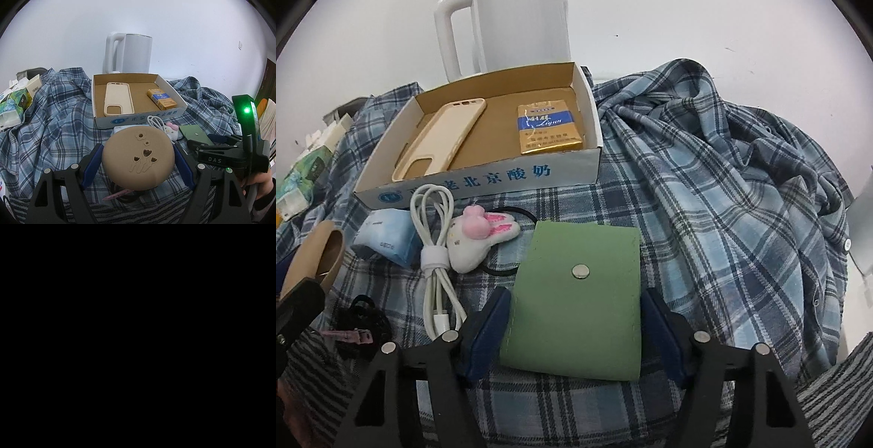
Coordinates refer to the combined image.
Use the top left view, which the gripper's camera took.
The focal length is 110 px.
z offset the spot at pixel (122, 43) from the spot at pixel (176, 109) - 4.6 cm
z offset the spot at pixel (156, 63) from the tan round silicone case at (138, 155) - 39.8 cm
z offset the spot at pixel (89, 67) from the spot at pixel (128, 55) - 8.6 cm
z offset the spot at pixel (187, 96) from the spot at pixel (79, 120) - 15.5 cm
the spot at pixel (128, 55) ↔ the tan round silicone case at (138, 155) distance - 33.8 cm
point-to-point distance the spot at pixel (79, 120)–the spot at pixel (122, 43) - 28.6 cm
d(the spot at pixel (156, 63), the spot at pixel (187, 96)) - 26.5 cm
